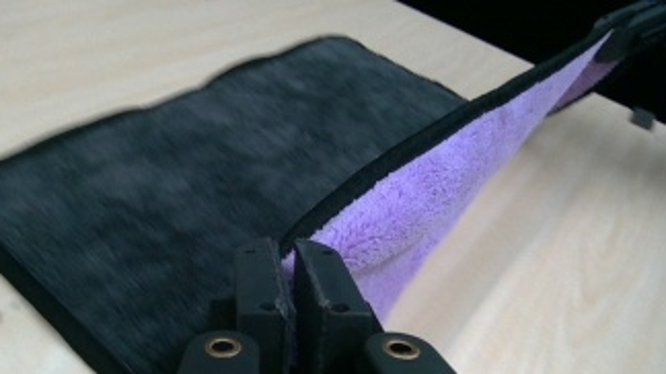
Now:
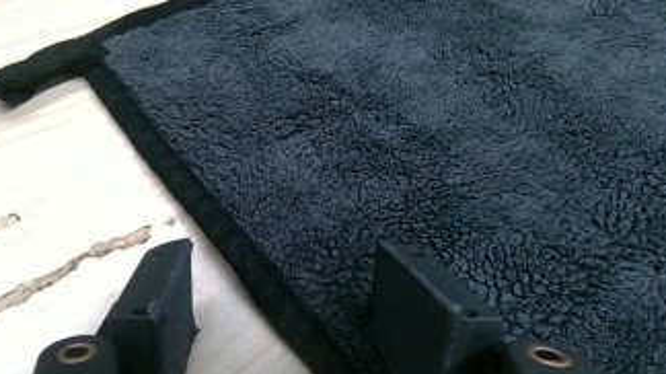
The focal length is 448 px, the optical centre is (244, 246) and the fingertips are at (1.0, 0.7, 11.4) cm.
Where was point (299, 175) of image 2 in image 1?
[101, 268]
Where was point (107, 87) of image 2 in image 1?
out of view
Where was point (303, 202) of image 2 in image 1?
[104, 285]
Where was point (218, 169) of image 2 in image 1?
[46, 268]
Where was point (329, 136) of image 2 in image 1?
[122, 241]
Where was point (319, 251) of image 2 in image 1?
[115, 316]
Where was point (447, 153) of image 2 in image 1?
[196, 246]
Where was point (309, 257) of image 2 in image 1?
[109, 321]
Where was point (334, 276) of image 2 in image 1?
[125, 331]
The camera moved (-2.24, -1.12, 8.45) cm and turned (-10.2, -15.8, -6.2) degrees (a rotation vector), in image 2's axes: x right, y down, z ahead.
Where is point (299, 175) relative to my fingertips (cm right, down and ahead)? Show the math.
Match in image 1: (101, 268)
Lens distortion: small
Corrected for the turn = (101, 268) rotated by (10.2, 15.8, 6.2) degrees = (231, 180)
Shift in x = 231 - 299 = -68 px
Pixels from centre = 231 - 244 = -13 px
Depth = (focal length * move right - pixels from centre * move ahead) / shift = (448 * (-2.24) - (-13) * 8.45) / (-68) = (-1003.52 - (-109.85)) / (-68) = -893.67 / (-68) = 13.1 cm
Right of the camera = (x - centre x) * depth / focal length = (299 - 244) * 13.1 / 448 = 1.6 cm
Down from the camera = (y - centre y) * depth / focal length = (175 - 246) * 13.1 / 448 = -2.1 cm
From the fingertips = (right, down, depth) - fingertips = (1.6, -2.1, 13.1) - (1.0, 0.7, 11.4) = (0.6, -2.8, 1.7) cm
If I closed now, would that point be between the fingertips? no
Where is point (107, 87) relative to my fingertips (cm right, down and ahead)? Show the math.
Match in image 1: out of view, so can't triangulate
Depth ~ 15.4 cm
Right of the camera = (x - centre x) * depth / focal length = (107 - 244) * 15.4 / 448 = -4.7 cm
Down from the camera = (y - centre y) * depth / focal length = (87 - 246) * 15.4 / 448 = -5.5 cm
From the fingertips = (right, down, depth) - fingertips = (-4.7, -5.5, 15.4) - (1.0, 0.7, 11.4) = (-5.7, -6.2, 4.0) cm
If I closed now, would that point be between the fingertips? no
